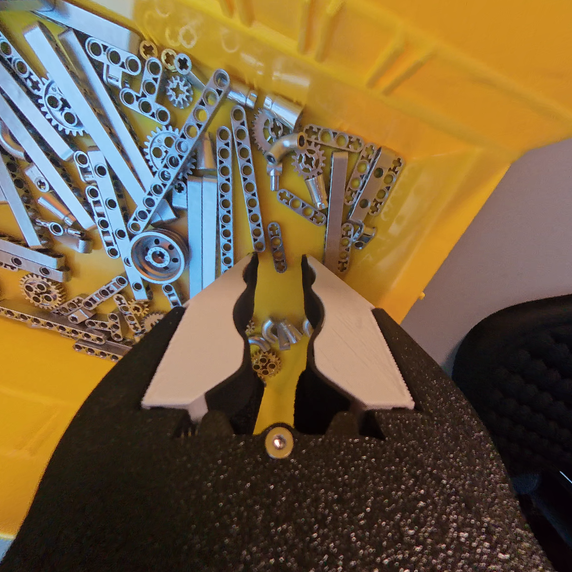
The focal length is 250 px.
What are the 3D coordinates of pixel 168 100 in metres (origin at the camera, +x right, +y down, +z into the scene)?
(-0.058, -0.091, 0.122)

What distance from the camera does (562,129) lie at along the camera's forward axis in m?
0.065

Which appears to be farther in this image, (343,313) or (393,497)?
(343,313)

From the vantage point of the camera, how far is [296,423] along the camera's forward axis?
0.176 meters

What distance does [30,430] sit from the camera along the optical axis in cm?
12.9

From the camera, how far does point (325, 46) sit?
0.069 m

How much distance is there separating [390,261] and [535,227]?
10.4cm

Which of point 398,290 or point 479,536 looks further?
point 398,290

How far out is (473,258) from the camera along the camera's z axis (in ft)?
0.515

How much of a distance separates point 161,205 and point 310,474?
136 mm

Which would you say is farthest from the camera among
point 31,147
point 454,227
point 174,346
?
point 31,147

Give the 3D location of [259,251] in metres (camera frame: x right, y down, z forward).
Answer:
(-0.016, -0.021, 0.148)

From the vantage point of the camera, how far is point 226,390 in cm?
6.7

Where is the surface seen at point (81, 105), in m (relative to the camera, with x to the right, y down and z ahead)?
(-0.091, -0.081, 0.110)

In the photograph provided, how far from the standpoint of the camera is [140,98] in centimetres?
11.5

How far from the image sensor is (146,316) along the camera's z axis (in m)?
0.169

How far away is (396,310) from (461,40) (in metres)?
0.092

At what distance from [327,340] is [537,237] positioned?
160 mm

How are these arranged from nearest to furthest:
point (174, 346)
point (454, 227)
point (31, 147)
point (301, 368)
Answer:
point (174, 346), point (454, 227), point (31, 147), point (301, 368)

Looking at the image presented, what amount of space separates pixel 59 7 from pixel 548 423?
1.228 ft

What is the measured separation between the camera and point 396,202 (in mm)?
129

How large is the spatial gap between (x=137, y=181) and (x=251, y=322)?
0.105 m

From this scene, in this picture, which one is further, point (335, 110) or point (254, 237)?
point (254, 237)
